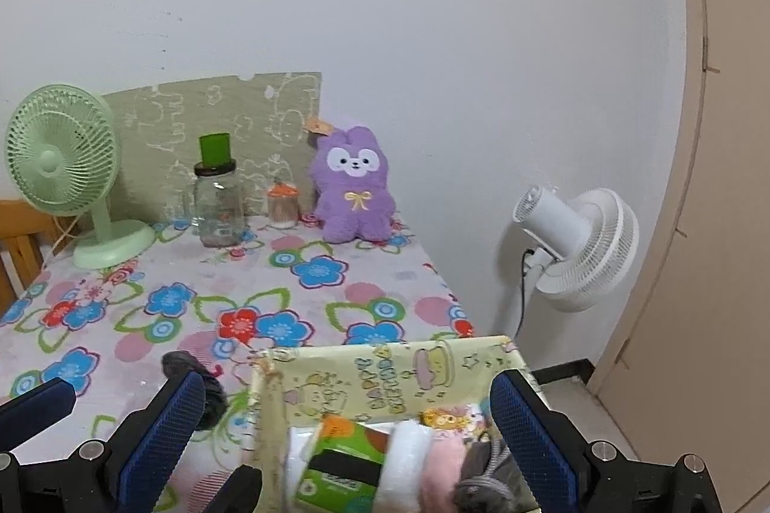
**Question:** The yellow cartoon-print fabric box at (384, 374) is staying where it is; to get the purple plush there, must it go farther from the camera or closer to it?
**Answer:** closer

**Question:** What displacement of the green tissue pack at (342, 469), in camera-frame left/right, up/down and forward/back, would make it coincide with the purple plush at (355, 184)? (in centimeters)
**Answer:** 1.8 right, 27.5 up and 39.5 forward

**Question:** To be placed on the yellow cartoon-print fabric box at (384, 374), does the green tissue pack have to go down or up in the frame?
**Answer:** up

